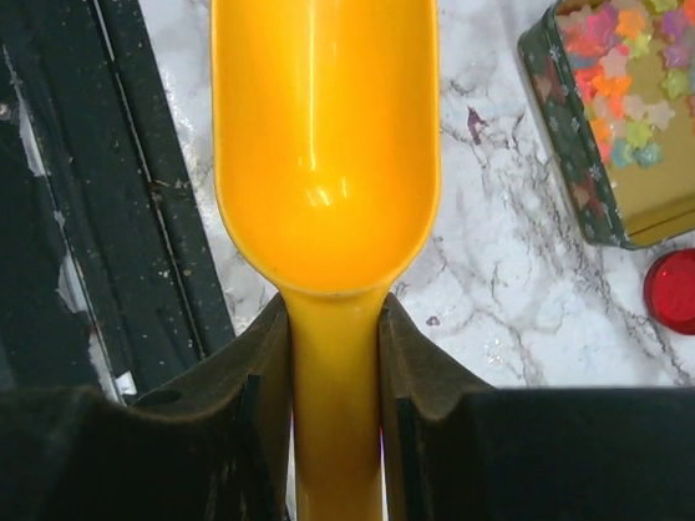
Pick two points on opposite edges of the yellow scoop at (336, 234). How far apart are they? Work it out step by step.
True size ~ 5.0 cm
Opposite edges: (231, 236), (428, 233)
Apparent size = sqrt((428 - 231)**2 + (236 - 233)**2) = 197 px
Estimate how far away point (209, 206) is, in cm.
34.4
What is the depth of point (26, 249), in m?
0.333
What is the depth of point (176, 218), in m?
0.346
